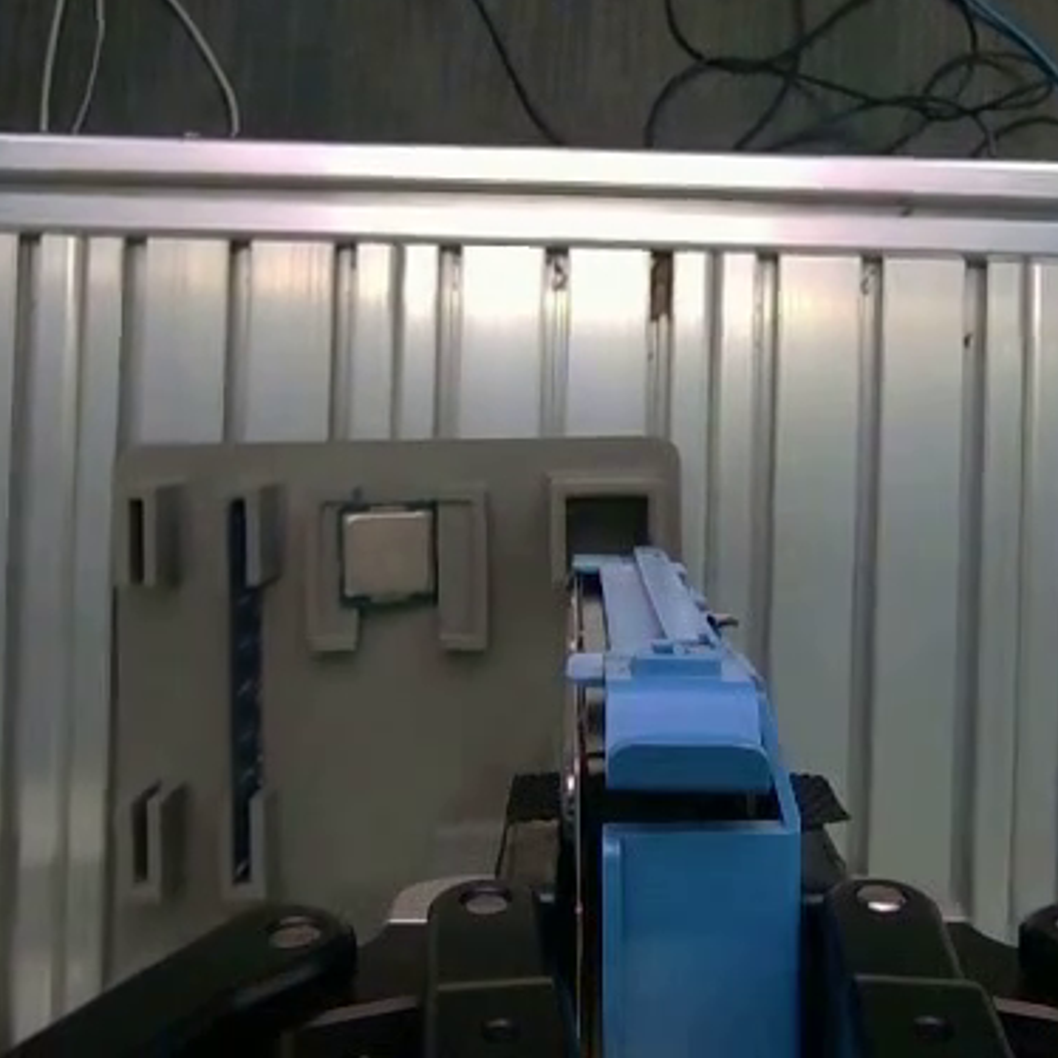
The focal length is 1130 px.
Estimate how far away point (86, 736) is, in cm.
42.1
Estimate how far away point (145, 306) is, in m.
0.425
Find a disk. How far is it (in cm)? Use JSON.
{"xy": [669, 790], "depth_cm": 12.2}
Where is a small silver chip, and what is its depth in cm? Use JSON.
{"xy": [386, 555], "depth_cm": 40.6}
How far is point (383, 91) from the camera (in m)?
1.273
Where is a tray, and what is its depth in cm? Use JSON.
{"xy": [205, 694], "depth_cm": 41.3}
